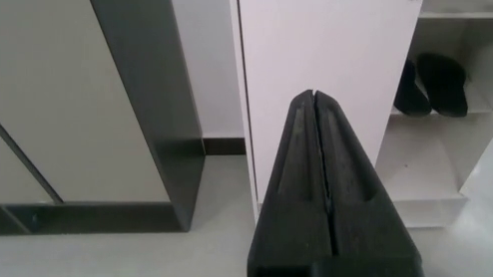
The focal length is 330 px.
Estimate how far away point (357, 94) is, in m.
0.542
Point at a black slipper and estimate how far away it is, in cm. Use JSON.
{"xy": [442, 73], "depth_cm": 72.0}
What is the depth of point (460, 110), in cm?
64.2
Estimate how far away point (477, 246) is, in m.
0.830
